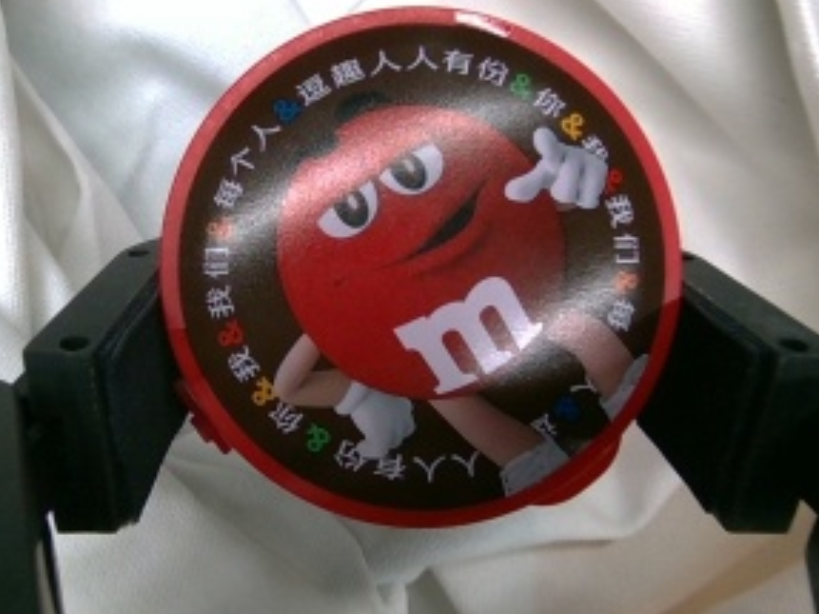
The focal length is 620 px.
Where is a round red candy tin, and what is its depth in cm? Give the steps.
Pixel: (423, 255)
Opposite edges: (161, 267), (677, 267)
Apparent size = 677 - 161 = 516 px
Physical size: about 6.8 cm
Depth = focal length * physical size / apparent size = 620 * 6.8 / 516 = 8.2 cm
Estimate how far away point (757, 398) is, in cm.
7.3
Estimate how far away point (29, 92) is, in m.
0.156
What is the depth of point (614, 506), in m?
0.145
